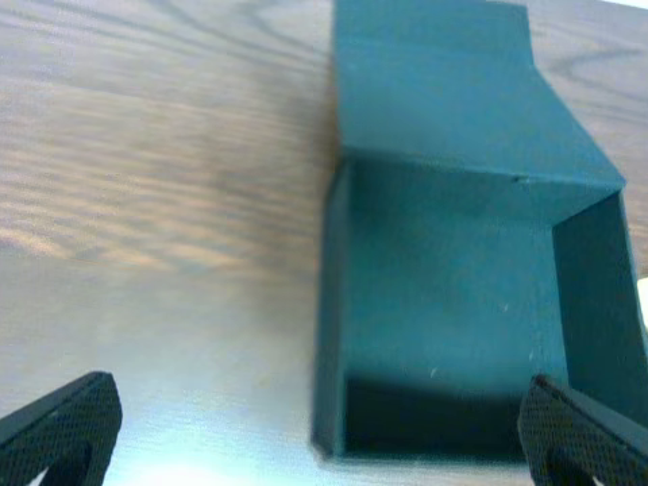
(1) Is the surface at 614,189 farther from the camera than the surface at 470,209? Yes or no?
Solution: No.
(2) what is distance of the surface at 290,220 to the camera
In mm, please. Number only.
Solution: 346
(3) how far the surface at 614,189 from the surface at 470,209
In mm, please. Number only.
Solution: 99
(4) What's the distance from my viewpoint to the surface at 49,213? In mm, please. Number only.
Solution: 319
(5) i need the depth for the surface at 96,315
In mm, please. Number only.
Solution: 304
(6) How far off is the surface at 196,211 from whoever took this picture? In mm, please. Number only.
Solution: 337
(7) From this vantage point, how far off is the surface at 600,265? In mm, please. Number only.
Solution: 319
